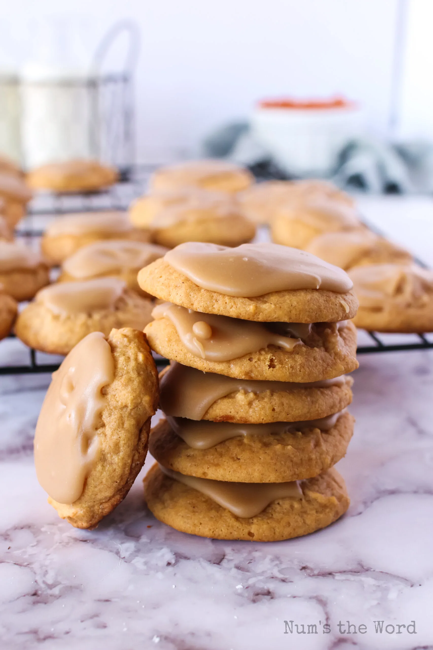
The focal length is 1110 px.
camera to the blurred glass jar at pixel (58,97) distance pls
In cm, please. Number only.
81.2
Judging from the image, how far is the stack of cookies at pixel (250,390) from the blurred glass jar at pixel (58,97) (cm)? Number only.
47.4
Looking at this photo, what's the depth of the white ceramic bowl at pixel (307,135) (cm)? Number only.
81.2
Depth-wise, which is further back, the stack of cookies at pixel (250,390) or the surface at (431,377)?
surface at (431,377)
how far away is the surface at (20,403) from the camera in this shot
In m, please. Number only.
0.485
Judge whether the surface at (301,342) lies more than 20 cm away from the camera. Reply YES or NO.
YES.
